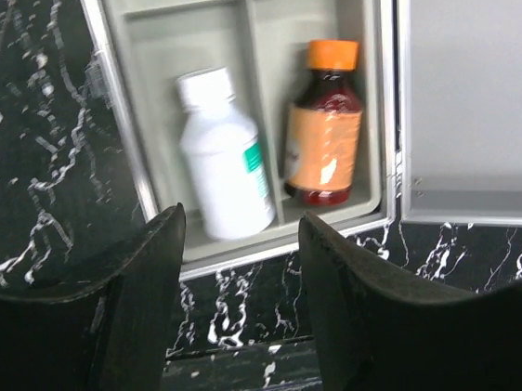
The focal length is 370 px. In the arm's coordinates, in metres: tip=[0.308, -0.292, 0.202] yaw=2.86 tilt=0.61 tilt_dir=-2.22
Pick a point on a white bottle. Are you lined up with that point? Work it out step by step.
White bottle: pixel (220, 149)
Going straight down, the gripper lands at: (215, 172)
Error right in the picture ≈ 0.003 m
Error up in the picture ≈ 0.013 m
Picture right, in the arm's axes = (cos(yaw), sin(yaw)) = (cos(2.86), sin(2.86)) = (-0.961, 0.278)
Picture up, in the arm's axes = (-sin(yaw), cos(yaw)) = (-0.278, -0.961)
Move = error right × picture right + error up × picture up = 0.003 × (-0.961, 0.278) + 0.013 × (-0.278, -0.961) = (-0.006, -0.012) m
Goal = tip + move = (0.308, -0.292) + (-0.006, -0.012) = (0.302, -0.304) m
Distance to move = √((-0.006)² + (-0.012)²) = 0.013 m
Lined up (within 0.02 m)? 0.013 < 0.02, so yes
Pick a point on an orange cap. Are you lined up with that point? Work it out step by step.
Orange cap: pixel (328, 54)
Going straight down, the gripper lands at: (215, 172)
Error right in the picture ≈ 0.068 m
Error up in the picture ≈ 0.064 m
Picture right, in the arm's axes = (cos(yaw), sin(yaw)) = (cos(2.86), sin(2.86)) = (-0.961, 0.278)
Picture up, in the arm's axes = (-sin(yaw), cos(yaw)) = (-0.278, -0.961)
Move = error right × picture right + error up × picture up = 0.068 × (-0.961, 0.278) + 0.064 × (-0.278, -0.961) = (-0.083, -0.043) m
Goal = tip + move = (0.308, -0.292) + (-0.083, -0.043) = (0.225, -0.335) m
Distance to move = √((-0.083)² + (-0.043)²) = 0.093 m
Lined up (within 0.02 m)? 0.093 ≥ 0.02, so no
